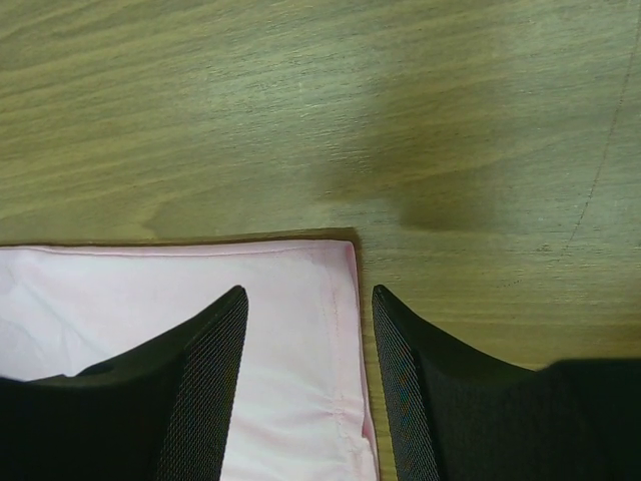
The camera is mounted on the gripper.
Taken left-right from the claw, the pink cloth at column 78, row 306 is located 6.3 in left.
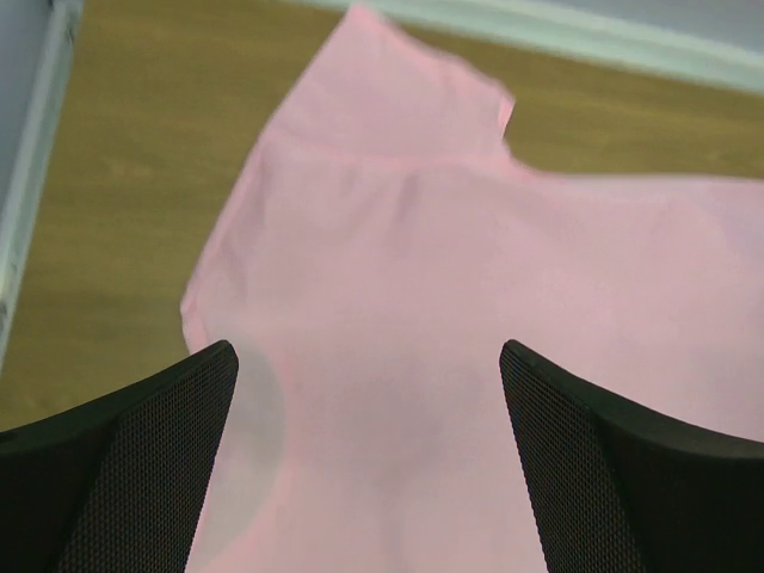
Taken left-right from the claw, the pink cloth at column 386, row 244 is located 0.3 in right.
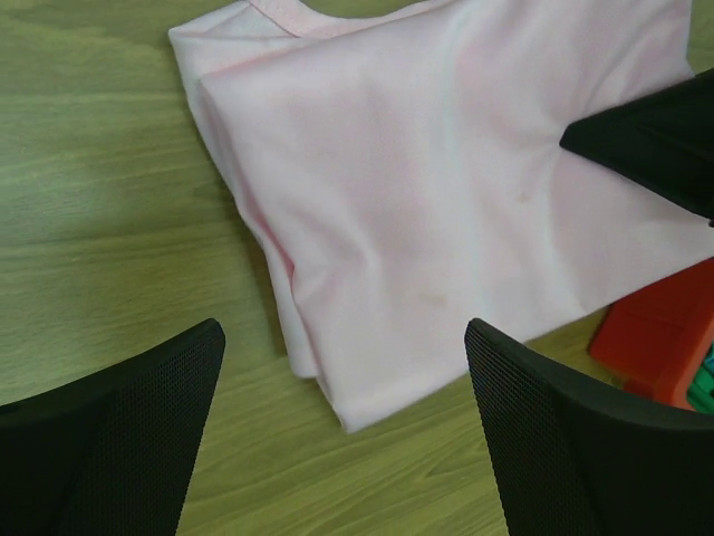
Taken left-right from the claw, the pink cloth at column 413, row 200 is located 1.3 in right.
